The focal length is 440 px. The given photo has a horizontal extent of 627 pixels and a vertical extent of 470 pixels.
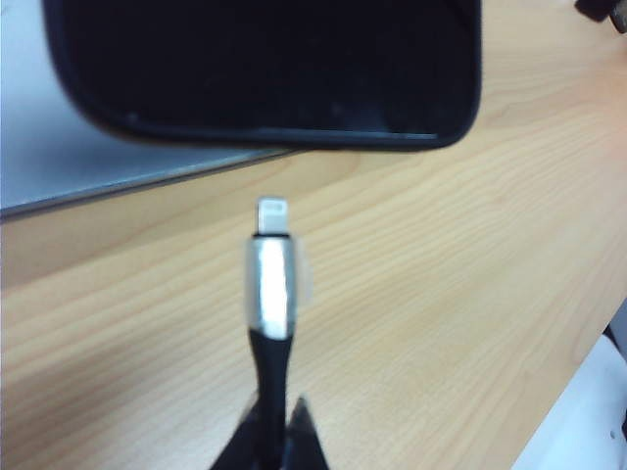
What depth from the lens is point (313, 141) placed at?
0.075m

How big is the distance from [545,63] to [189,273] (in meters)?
0.444

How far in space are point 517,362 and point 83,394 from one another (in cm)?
24.5

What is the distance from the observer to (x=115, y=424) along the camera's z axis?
0.138 meters

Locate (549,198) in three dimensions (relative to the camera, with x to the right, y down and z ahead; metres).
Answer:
(0.190, -0.032, 0.374)

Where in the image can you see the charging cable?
[271, 324]

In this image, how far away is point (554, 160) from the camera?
0.401 meters

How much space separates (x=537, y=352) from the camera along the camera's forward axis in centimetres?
29.8

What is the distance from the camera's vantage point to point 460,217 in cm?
28.6

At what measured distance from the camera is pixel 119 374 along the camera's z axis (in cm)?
14.3

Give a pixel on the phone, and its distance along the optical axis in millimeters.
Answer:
[265, 69], 69 millimeters

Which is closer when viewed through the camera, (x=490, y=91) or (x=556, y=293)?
(x=556, y=293)

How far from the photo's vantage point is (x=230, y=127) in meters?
0.067

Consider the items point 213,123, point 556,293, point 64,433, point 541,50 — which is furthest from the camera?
point 541,50

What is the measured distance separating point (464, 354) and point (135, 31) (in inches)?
9.35

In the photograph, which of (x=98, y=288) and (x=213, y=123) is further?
(x=98, y=288)

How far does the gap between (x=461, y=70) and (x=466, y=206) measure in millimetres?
219

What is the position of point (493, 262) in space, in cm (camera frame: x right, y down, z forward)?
(11.3, 1.8, 29.5)

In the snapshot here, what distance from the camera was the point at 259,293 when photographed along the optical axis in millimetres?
81
